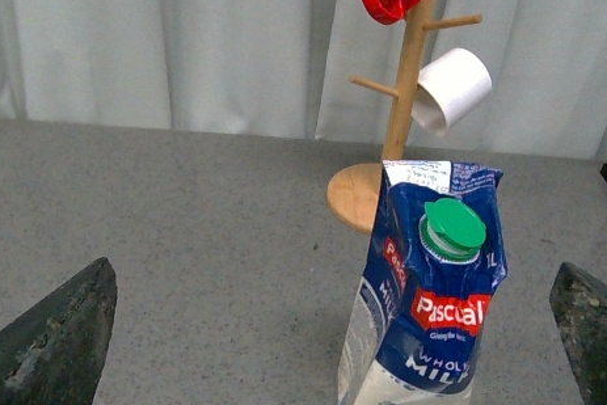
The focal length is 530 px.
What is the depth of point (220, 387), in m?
0.39
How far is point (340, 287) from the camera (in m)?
0.48
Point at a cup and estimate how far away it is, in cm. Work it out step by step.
Pixel: (455, 83)
Edges: (426, 67), (468, 112)
Apparent size = √((468 - 426)² + (112 - 67)²) = 62 px
Physical size ≈ 6.2 cm
Depth = focal length · physical size / apparent size = 530 · 6.2 / 62 = 53.0 cm
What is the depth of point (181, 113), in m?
0.71
